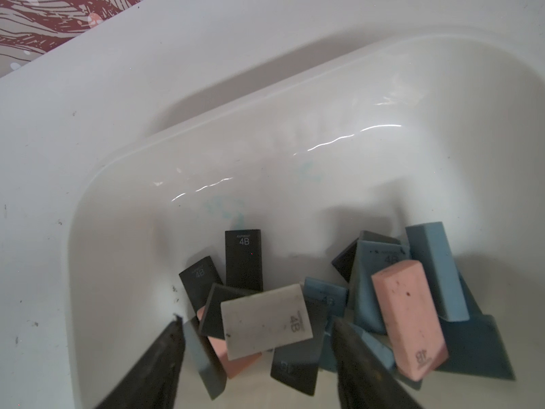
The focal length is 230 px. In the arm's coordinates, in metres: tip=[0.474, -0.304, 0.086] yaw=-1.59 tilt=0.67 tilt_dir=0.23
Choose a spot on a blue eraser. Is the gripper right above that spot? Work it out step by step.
Blue eraser: pixel (479, 357)
Going straight down, the gripper lands at: (264, 310)
Gap right in the picture ~ 0.101 m
Gap up in the picture ~ -0.018 m
Picture right, in the arm's axes = (cos(yaw), sin(yaw)) = (cos(-1.59), sin(-1.59)) = (-0.019, -1.000)
Picture up, in the arm's axes = (-sin(yaw), cos(yaw)) = (1.000, -0.019)
Move = gap right * picture right + gap up * picture up = 0.101 * (-0.019, -1.000) + (-0.018) * (1.000, -0.019) = (-0.020, -0.101) m
Goal = tip + move = (0.474, -0.304) + (-0.020, -0.101) = (0.454, -0.405) m
Distance to move = sqrt((-0.020)**2 + (-0.101)**2) = 0.103 m
Lined up (within 0.02 m)? 0.103 >= 0.02, so no
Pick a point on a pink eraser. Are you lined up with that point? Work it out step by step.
Pink eraser: pixel (402, 288)
Going straight down, the gripper lands at: (264, 310)
Gap right in the picture ~ 0.067 m
Gap up in the picture ~ 0.012 m
Picture right, in the arm's axes = (cos(yaw), sin(yaw)) = (cos(-1.59), sin(-1.59)) = (-0.019, -1.000)
Picture up, in the arm's axes = (-sin(yaw), cos(yaw)) = (1.000, -0.019)
Move = gap right * picture right + gap up * picture up = 0.067 * (-0.019, -1.000) + 0.012 * (1.000, -0.019) = (0.011, -0.067) m
Goal = tip + move = (0.474, -0.304) + (0.011, -0.067) = (0.485, -0.371) m
Distance to move = sqrt(0.011**2 + (-0.067)**2) = 0.068 m
Lined up (within 0.02 m)? 0.068 >= 0.02, so no
